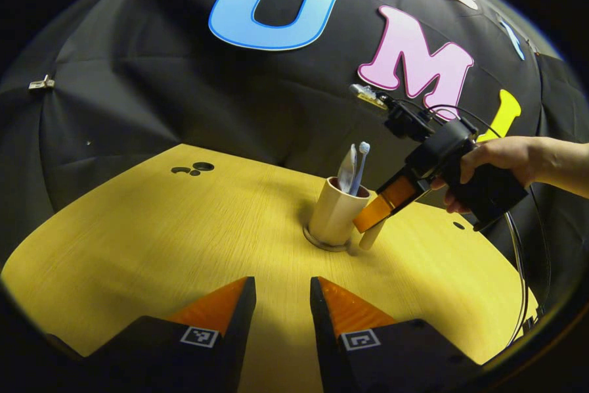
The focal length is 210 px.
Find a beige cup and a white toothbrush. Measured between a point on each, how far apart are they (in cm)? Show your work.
Beige cup: at (330, 227), depth ≈ 31.9 cm
White toothbrush: at (356, 186), depth ≈ 30.1 cm
Offset across the image ≈ 8.1 cm
Depth offset = 31.9 - 30.1 = 1.8 cm
Straight-line distance = √(offset across the image² + depth offset²) = √(8.1² + 1.8²) = 8.3 cm
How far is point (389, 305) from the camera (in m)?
0.22
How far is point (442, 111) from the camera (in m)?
0.45
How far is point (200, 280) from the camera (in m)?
0.20
